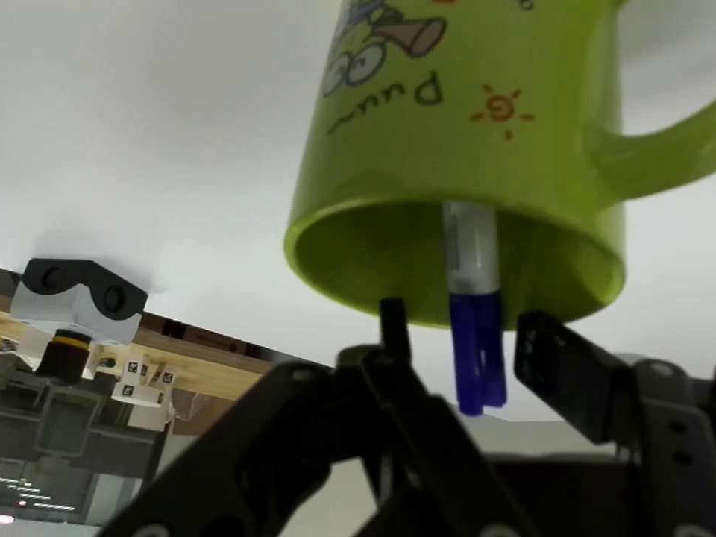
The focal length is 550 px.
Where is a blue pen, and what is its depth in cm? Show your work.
Pixel: (467, 217)
Endpoints: (449, 309), (501, 305)
Span in pixels = sqrt((501 - 449)^2 + (309 - 305)^2) = 52 px
True span ≈ 1.4 cm
Depth = focal length * true span / span in pixels = 550 * 1.4 / 52 = 14.8 cm
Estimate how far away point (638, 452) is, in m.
0.09
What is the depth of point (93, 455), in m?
4.70
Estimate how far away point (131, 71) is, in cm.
24.1
